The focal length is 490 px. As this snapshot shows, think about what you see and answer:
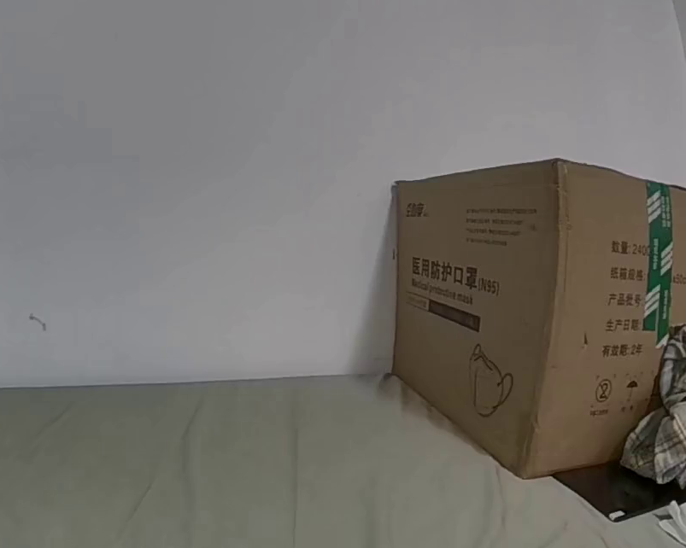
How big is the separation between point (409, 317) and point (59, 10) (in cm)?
115.7

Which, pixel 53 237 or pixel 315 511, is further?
pixel 53 237

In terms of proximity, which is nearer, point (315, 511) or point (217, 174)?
point (315, 511)

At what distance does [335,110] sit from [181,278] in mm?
571

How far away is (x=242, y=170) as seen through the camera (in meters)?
1.146

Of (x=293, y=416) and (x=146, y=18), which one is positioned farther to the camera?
(x=146, y=18)

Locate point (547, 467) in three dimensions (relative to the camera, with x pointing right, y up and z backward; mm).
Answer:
(368, -301, -762)

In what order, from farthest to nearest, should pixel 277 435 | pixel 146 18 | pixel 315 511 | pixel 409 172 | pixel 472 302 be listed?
pixel 409 172 > pixel 146 18 > pixel 472 302 > pixel 277 435 > pixel 315 511

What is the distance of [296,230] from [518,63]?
85.8 centimetres

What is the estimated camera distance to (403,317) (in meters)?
1.253

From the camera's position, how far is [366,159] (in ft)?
4.076

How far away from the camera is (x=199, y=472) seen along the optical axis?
2.233ft

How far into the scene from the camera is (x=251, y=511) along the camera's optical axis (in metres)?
0.587

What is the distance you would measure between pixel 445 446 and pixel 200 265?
0.687m

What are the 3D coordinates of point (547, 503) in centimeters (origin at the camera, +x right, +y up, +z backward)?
(33.6, -32.1, -66.9)

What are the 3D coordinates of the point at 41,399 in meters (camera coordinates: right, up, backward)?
(-0.667, -0.276, -0.912)

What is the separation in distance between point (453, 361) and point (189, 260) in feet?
2.110

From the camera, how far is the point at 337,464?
0.754 m

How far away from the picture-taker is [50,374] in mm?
1028

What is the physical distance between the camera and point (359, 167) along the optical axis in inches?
48.77

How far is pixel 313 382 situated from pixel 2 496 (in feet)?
2.538

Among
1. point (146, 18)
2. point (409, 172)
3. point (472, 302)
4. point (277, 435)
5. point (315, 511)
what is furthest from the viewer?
point (409, 172)

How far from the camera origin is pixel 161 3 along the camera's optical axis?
41.14 inches
